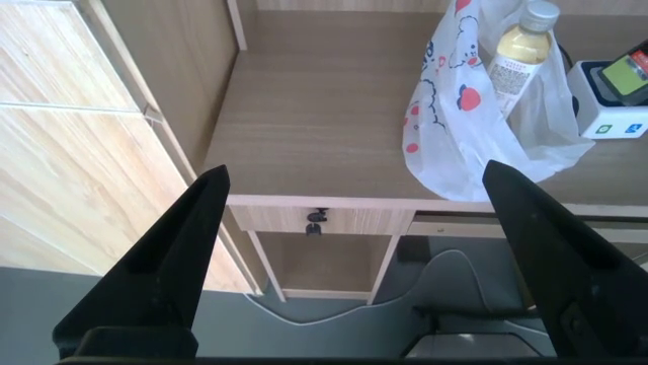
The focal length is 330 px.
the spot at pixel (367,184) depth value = 47.6 cm
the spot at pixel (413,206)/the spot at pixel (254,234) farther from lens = the spot at pixel (254,234)
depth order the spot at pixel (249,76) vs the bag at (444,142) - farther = the spot at pixel (249,76)
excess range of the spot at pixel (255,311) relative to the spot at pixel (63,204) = 43.7 cm
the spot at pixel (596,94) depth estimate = 49.4 cm
